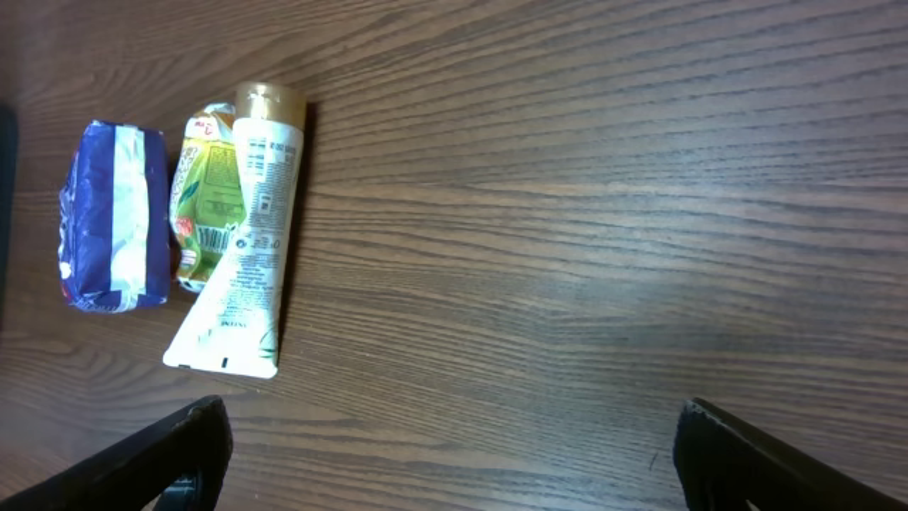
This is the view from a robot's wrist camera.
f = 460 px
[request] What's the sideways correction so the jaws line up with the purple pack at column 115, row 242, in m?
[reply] left by 0.234
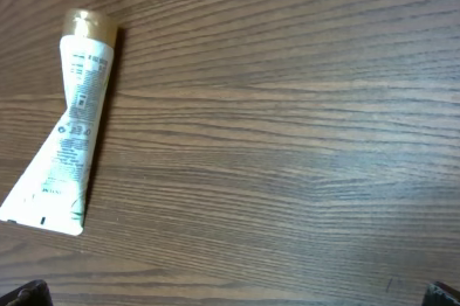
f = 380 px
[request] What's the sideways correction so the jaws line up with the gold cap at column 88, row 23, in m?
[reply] left by 0.131
